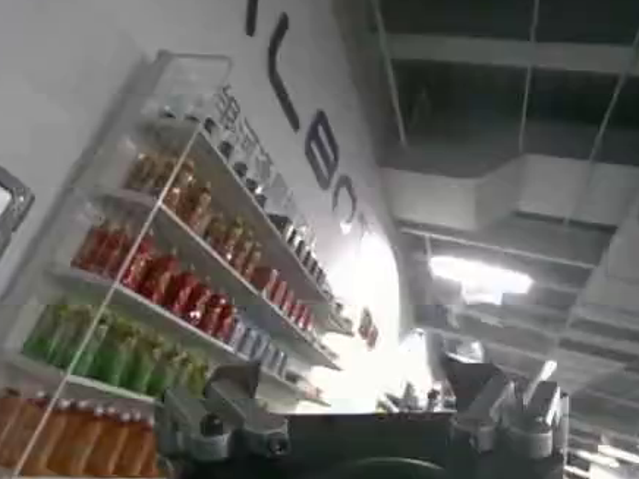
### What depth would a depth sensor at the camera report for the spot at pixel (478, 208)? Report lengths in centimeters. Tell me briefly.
About 500cm from the camera.

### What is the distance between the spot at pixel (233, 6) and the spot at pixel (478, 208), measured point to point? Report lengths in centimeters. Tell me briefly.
roughly 339cm

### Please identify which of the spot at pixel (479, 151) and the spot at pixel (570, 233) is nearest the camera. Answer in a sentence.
The spot at pixel (479, 151) is in front.

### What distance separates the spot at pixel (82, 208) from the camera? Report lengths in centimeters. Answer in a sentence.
The depth is 174cm.

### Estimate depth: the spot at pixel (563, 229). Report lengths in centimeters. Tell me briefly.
Close to 566cm.

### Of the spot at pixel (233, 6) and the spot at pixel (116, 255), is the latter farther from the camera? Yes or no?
No.

